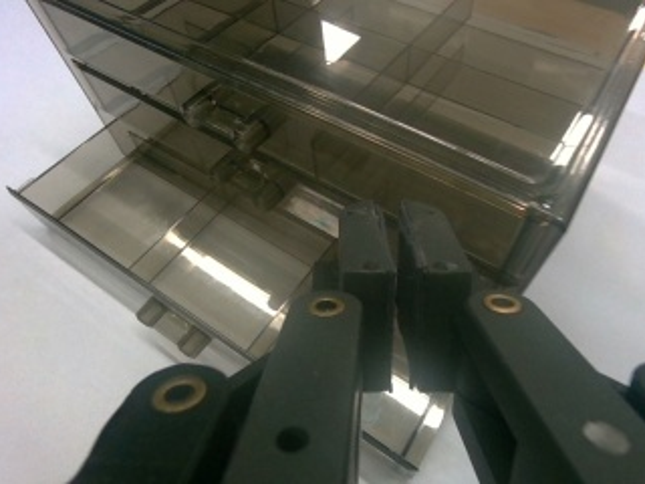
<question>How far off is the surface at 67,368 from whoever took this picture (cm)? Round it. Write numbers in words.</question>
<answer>twenty centimetres</answer>
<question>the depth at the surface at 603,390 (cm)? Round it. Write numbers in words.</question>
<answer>five centimetres</answer>
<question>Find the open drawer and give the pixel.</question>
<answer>172,243</answer>
